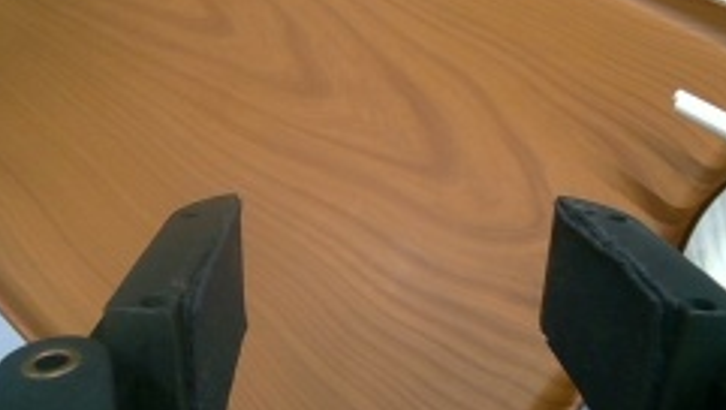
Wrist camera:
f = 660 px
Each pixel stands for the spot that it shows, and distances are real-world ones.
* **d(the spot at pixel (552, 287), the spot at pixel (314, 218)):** 11.0 cm
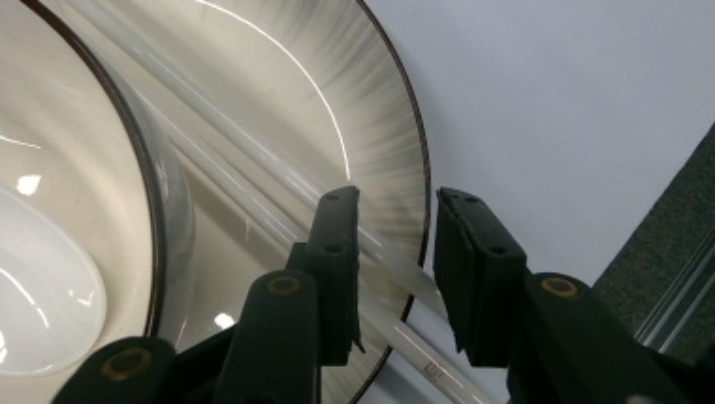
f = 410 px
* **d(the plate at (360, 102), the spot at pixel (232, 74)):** 4.5 cm
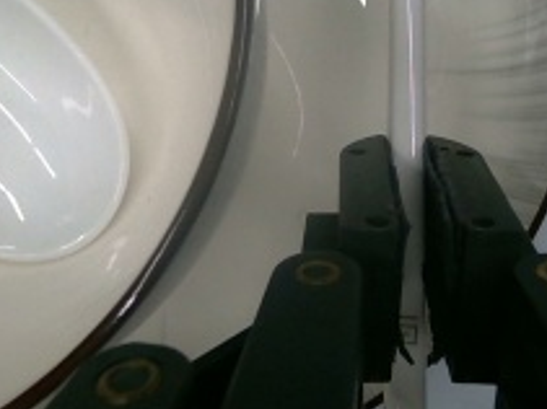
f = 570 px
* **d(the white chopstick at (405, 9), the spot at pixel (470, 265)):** 4.9 cm
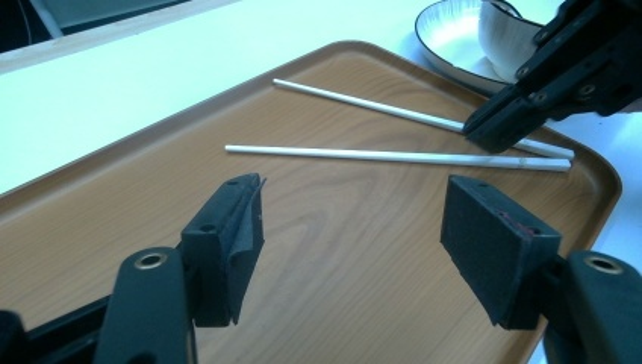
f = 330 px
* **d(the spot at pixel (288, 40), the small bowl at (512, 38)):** 21.7 cm
